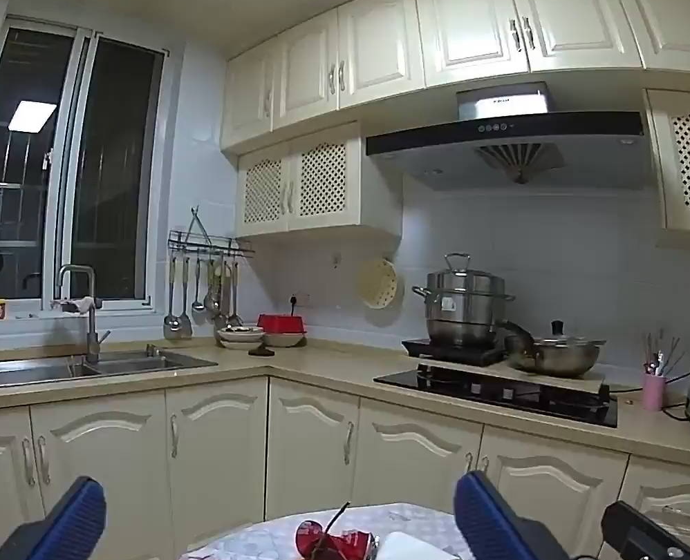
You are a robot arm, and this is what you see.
Give the 3D distance separating the white napkin at (413, 556) and the crushed red can at (357, 547).
[A] 0.2 ft
[B] 0.4 ft
[C] 0.7 ft
Answer: [A]
how far apart the point at (370, 182) and the point at (387, 79)
[A] 1.4 ft
[B] 3.1 ft
Answer: [A]
Roughly how far is the point at (496, 160) from the point at (157, 297) in the actual scene?
[A] 7.5 ft
[B] 5.0 ft
Answer: [B]
How far off is the white napkin at (413, 556) from whoever took this picture?
[A] 2.4 ft
[B] 1.4 ft
[C] 0.8 ft
[D] 4.1 ft
Answer: [B]
please estimate depth for the point at (496, 160)
[A] 16.5 ft
[B] 4.5 ft
[C] 6.9 ft
[D] 10.7 ft
Answer: [B]
Give me the range from the camera to the crushed red can at (357, 547).
[A] 3.6 ft
[B] 2.2 ft
[C] 1.4 ft
Answer: [C]
What is the depth value of the point at (157, 297)?
[A] 5.9 ft
[B] 9.5 ft
Answer: [A]
Tell me whether the point at (412, 429) is closer to the camera than the point at (411, 201).
[A] Yes
[B] No
Answer: [A]
